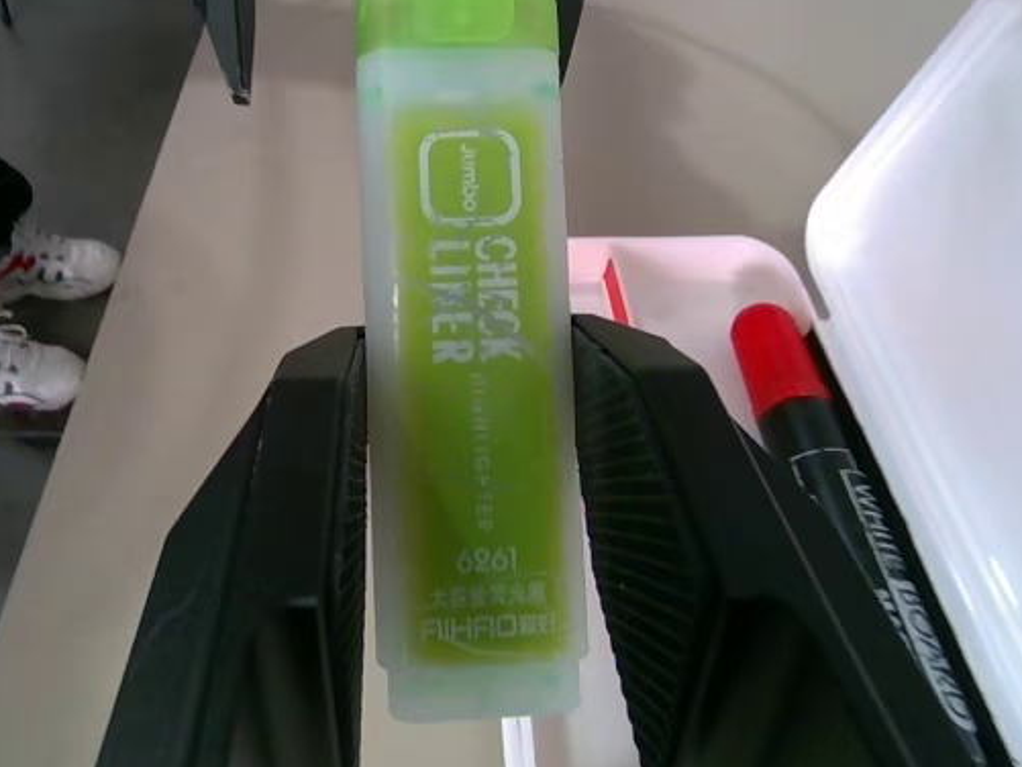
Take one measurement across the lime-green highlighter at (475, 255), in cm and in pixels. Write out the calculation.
Actual size ≈ 2.3 cm
Opposite edges: (364, 259), (566, 253)
Size in the image = √((566 − 364)² + (259 − 253)²) = 202 px
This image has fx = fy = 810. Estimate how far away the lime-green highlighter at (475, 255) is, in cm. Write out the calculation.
Depth = focal length × actual size / size in the image = 810 × 2.3 / 202 = 9.2 cm
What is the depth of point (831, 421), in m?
0.17
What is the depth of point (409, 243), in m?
0.09
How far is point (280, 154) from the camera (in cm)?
27.0
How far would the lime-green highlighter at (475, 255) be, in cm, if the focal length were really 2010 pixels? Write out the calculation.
Depth = focal length × actual size / size in the image = 2010 × 2.3 / 202 = 22.9 cm
